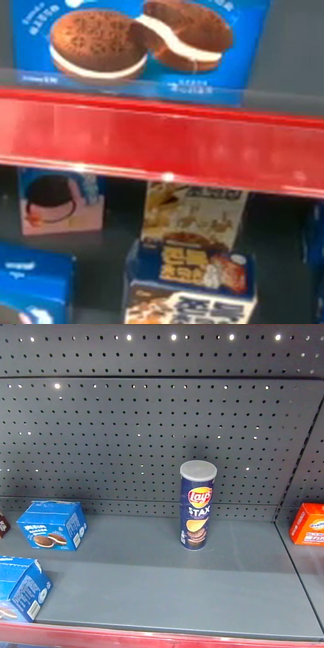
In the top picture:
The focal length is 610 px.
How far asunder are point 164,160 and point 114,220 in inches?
16.07

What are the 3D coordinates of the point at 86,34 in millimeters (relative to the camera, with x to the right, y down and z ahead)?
(-35, -60, 280)

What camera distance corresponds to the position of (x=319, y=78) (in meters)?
0.32

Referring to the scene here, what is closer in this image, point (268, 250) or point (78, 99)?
point (78, 99)

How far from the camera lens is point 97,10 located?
270mm

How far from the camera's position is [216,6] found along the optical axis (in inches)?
10.49

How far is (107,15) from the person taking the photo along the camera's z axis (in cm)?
27.2

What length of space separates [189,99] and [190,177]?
0.04m

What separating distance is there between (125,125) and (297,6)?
13.1cm

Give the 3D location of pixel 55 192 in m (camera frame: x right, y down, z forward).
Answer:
(-0.117, 0.032, 0.658)

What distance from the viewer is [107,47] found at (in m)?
0.28

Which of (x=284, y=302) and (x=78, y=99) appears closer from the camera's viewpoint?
(x=78, y=99)

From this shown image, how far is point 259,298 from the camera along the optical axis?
2.265 ft

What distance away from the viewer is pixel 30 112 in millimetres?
305

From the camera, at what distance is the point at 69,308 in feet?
1.94

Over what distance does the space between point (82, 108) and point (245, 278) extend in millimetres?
302

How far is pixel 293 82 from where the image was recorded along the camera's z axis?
32.0cm

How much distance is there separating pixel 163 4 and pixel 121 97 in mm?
54

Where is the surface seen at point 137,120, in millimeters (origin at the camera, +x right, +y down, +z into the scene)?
(-13, -21, 305)

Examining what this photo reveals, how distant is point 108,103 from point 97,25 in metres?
0.04
